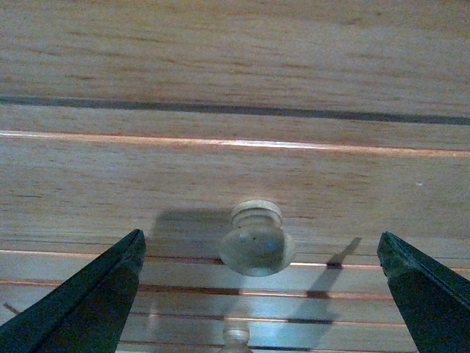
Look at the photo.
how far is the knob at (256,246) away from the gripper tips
1.6 centimeters.

